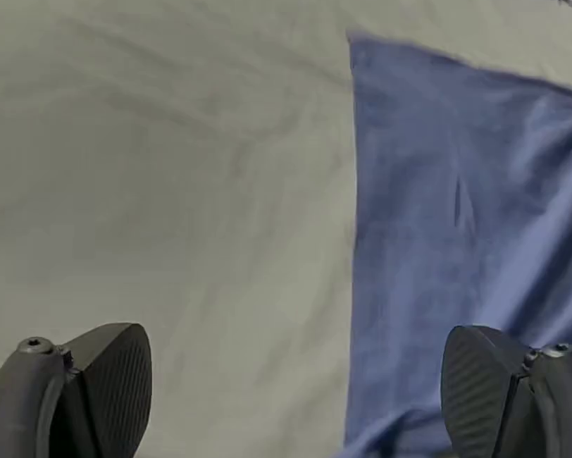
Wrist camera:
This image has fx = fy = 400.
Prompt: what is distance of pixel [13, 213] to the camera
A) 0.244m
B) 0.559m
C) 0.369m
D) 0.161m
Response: A

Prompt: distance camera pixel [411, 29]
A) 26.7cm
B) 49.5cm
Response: B

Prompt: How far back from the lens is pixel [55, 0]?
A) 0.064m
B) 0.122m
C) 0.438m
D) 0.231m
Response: C

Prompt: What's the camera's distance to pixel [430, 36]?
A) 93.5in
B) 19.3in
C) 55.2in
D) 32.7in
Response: B

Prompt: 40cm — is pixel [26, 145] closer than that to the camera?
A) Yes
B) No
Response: A

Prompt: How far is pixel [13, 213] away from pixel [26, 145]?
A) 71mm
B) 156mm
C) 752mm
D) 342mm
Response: A

